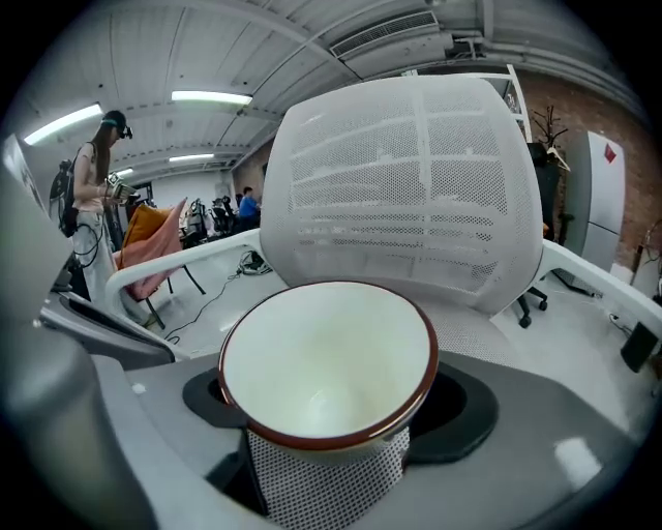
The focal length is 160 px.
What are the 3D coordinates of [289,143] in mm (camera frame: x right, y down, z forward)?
(-80, -245, 250)

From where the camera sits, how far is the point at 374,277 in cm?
26.9

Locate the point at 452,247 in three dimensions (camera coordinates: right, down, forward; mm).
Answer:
(170, -31, 186)

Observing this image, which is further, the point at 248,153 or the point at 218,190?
the point at 218,190

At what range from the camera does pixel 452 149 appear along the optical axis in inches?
5.87

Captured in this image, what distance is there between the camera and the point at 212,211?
3.676m

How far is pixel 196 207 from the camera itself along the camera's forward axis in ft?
7.888

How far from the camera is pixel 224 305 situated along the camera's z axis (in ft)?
3.263

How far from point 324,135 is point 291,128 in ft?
0.289

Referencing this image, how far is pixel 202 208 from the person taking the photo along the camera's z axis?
2.550 metres

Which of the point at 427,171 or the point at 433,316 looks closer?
the point at 427,171

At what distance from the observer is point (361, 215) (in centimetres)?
23.0

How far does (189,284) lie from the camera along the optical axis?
1404 mm

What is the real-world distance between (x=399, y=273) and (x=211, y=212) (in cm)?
517.9

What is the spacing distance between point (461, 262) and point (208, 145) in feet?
18.381

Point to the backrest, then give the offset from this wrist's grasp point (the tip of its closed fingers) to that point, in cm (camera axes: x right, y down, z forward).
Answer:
(414, 177), offset (12.3, -18.1, 7.7)

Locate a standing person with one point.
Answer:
[88,177]

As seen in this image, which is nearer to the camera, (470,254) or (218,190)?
(470,254)

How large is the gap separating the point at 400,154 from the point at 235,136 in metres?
5.064
